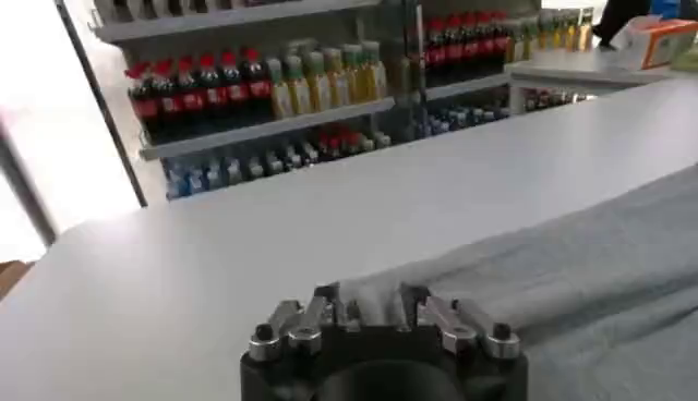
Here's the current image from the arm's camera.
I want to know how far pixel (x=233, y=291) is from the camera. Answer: 30.3 centimetres.
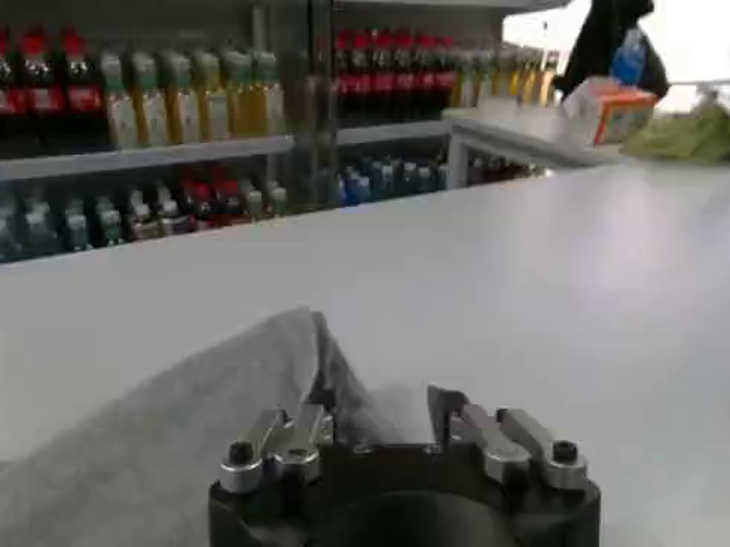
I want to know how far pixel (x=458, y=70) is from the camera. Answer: 148.9 centimetres.
